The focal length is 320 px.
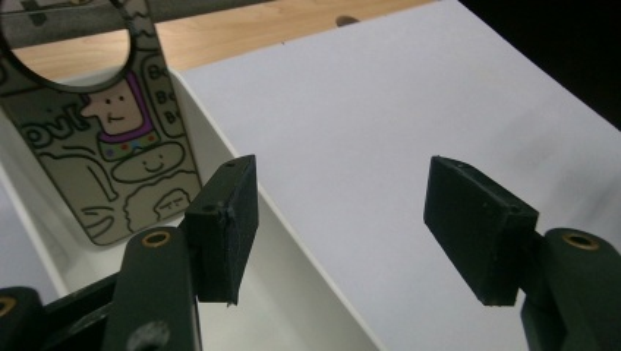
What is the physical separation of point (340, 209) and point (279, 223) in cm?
13.2

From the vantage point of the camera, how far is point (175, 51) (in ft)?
1.196

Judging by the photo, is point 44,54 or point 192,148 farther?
point 44,54

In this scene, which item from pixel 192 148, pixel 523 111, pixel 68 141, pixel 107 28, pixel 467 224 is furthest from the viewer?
pixel 107 28

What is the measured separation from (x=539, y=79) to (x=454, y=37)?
0.155 metres

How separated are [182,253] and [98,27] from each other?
1.559 metres

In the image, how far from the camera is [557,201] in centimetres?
37.5

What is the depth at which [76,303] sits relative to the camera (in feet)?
0.198

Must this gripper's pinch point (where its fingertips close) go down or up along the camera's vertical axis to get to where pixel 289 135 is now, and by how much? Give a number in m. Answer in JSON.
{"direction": "up", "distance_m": 0.043}

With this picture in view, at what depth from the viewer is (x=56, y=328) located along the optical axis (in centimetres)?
5.9

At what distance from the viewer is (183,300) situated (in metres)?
0.053

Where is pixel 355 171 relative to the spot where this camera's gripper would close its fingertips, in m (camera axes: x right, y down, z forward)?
(0.035, -0.006, 0.206)

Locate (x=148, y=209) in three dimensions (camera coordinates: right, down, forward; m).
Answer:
(-0.114, 0.024, 0.222)

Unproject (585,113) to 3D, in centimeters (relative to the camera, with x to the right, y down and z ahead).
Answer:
(42.9, -9.8, 49.3)

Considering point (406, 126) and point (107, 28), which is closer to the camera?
point (406, 126)

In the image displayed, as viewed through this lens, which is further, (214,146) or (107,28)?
(107,28)

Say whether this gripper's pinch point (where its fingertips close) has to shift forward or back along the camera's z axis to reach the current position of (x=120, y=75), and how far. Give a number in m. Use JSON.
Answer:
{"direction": "forward", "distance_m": 0.061}

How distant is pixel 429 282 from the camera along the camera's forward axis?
277mm

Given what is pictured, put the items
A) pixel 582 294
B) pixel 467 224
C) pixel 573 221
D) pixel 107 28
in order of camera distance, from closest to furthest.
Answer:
pixel 582 294 → pixel 467 224 → pixel 573 221 → pixel 107 28

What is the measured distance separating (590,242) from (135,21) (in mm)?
204

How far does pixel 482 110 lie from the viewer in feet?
1.409

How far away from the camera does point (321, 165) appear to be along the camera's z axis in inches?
12.22

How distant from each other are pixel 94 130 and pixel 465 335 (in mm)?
307

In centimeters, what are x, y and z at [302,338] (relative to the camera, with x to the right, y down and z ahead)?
(-0.6, 11.2, 21.7)

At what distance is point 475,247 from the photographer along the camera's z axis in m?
0.080

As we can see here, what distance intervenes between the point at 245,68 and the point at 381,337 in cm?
29.6

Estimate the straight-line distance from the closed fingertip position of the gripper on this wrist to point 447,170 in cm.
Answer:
3.6
